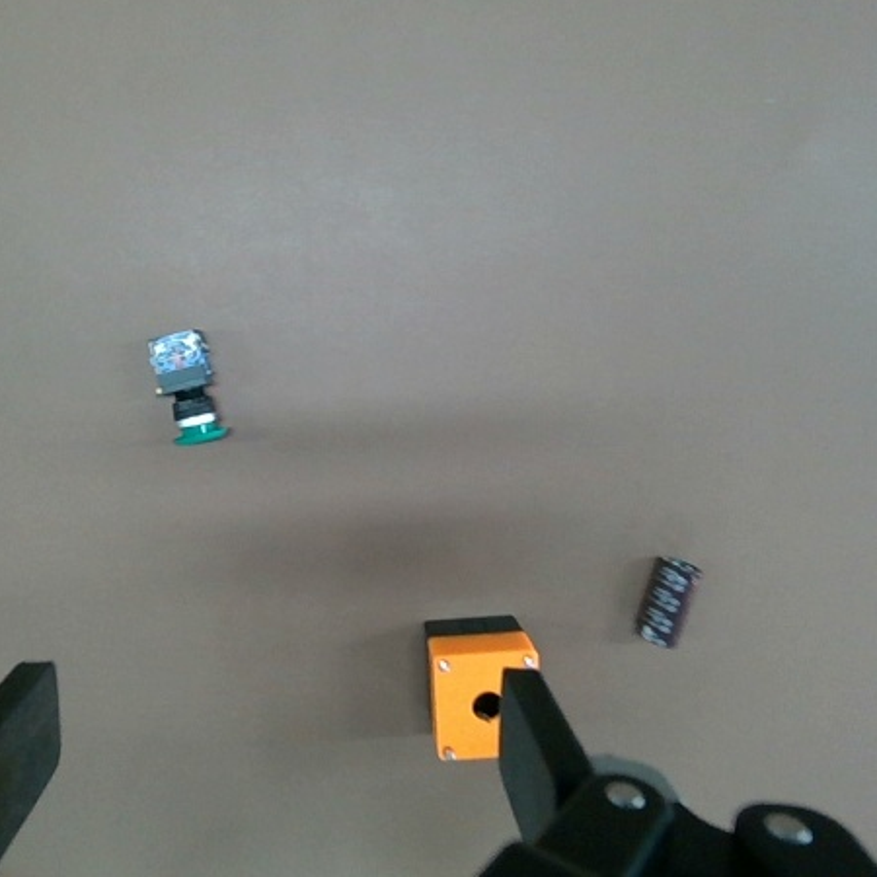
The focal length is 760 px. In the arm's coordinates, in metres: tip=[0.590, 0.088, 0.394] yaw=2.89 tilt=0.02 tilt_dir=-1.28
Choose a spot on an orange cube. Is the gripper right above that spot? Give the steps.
Orange cube: at (474, 688)
Spot straight below the gripper: (322, 439)
Error right in the picture ~ 0.105 m
Error up in the picture ~ -0.169 m
Picture right, in the arm's axes = (cos(yaw), sin(yaw)) = (cos(2.89), sin(2.89)) = (-0.969, 0.249)
Picture up, in the arm's axes = (-sin(yaw), cos(yaw)) = (-0.249, -0.969)
Move = error right * picture right + error up * picture up = 0.105 * (-0.969, 0.249) + (-0.169) * (-0.249, -0.969) = (-0.060, 0.190) m
Target = tip + move = (0.590, 0.088) + (-0.060, 0.190) = (0.530, 0.278) m
Length of the move = sqrt((-0.060)**2 + 0.190**2) = 0.199 m
Lined up (within 0.02 m)? 0.199 >= 0.02, so no
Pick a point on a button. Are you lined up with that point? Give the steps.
Button: at (184, 388)
Spot straight below the gripper: (322, 439)
Error right in the picture ~ -0.094 m
Error up in the picture ~ 0.041 m
Picture right, in the arm's axes = (cos(yaw), sin(yaw)) = (cos(2.89), sin(2.89)) = (-0.969, 0.249)
Picture up, in the arm's axes = (-sin(yaw), cos(yaw)) = (-0.249, -0.969)
Move = error right * picture right + error up * picture up = -0.094 * (-0.969, 0.249) + 0.041 * (-0.249, -0.969) = (0.081, -0.063) m
Target = tip + move = (0.590, 0.088) + (0.081, -0.063) = (0.671, 0.025) m
Length of the move = sqrt(0.081**2 + (-0.063)**2) = 0.103 m
Lined up (within 0.02 m)? 0.103 >= 0.02, so no
